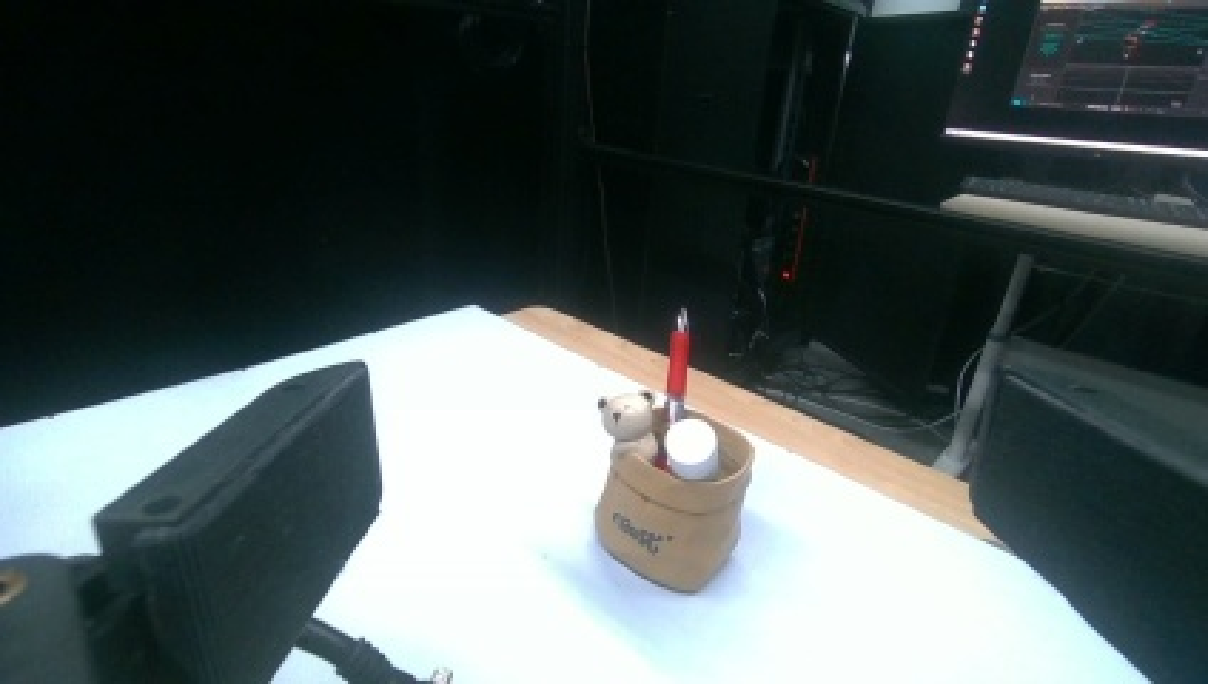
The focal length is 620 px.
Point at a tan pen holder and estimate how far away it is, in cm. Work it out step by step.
Position in the image: (668, 525)
Edges: (607, 475), (740, 519)
Size in the image = sqrt((740 - 607)^2 + (519 - 475)^2) = 140 px
Real size ≈ 7.6 cm
Depth = focal length * real size / size in the image = 620 * 7.6 / 140 = 33.7 cm
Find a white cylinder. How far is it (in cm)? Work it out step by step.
Position in the image: (690, 443)
Edges: (692, 420), (692, 477)
Size in the image = 477 - 420 = 57 px
Real size ≈ 2.8 cm
Depth = focal length * real size / size in the image = 620 * 2.8 / 57 = 30.5 cm
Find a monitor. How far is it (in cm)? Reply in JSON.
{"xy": [1084, 72], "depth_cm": 128.1}
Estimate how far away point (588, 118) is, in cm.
151.8
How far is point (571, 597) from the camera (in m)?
0.34
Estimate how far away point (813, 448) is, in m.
0.52
